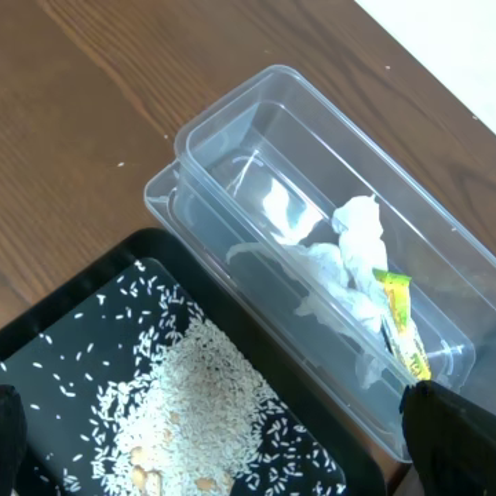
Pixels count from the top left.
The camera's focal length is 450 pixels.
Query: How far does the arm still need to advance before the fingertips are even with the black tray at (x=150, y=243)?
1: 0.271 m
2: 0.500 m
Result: 1
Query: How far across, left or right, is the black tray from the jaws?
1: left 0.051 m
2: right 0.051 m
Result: 1
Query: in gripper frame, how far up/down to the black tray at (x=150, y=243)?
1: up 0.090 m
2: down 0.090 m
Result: 2
